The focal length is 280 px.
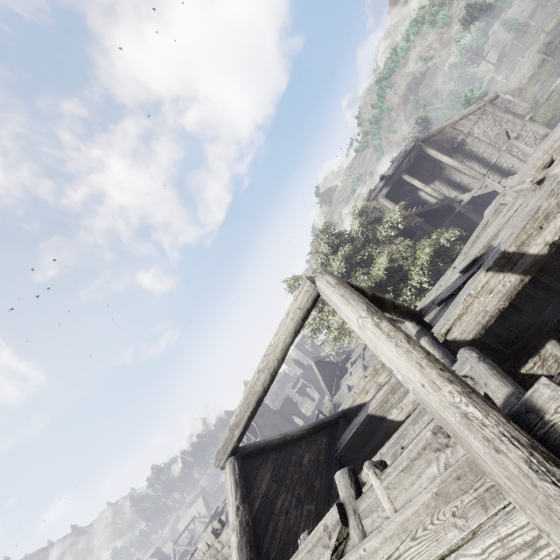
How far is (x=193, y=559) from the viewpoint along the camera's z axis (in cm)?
1268

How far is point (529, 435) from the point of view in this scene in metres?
2.08

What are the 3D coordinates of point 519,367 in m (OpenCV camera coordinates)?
(7.54, 2.77, 8.82)

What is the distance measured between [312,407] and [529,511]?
6025 centimetres

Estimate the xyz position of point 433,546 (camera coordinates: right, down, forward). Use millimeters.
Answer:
(1308, 2269, 2385)

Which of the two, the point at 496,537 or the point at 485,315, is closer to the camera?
the point at 496,537

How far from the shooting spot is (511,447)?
2031 mm

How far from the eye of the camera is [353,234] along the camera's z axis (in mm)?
17234

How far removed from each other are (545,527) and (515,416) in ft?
2.74

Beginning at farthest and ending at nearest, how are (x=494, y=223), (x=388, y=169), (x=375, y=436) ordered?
(x=388, y=169) > (x=494, y=223) > (x=375, y=436)

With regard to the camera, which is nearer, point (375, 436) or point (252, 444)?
point (252, 444)

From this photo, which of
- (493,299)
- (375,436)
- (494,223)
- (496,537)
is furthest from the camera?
(494,223)

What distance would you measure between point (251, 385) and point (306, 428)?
3558mm

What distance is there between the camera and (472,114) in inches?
833

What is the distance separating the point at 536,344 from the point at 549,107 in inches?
1326

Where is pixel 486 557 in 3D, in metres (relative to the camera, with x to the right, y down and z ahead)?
(1.55, 2.08, 2.09)

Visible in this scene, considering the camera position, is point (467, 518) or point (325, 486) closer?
point (467, 518)

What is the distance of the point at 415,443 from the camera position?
119 inches

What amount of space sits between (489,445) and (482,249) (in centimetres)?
694

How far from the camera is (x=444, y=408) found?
2.50m

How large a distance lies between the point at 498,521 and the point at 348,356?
32.2 meters

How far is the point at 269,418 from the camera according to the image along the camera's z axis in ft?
147

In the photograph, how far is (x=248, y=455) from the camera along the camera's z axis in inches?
266
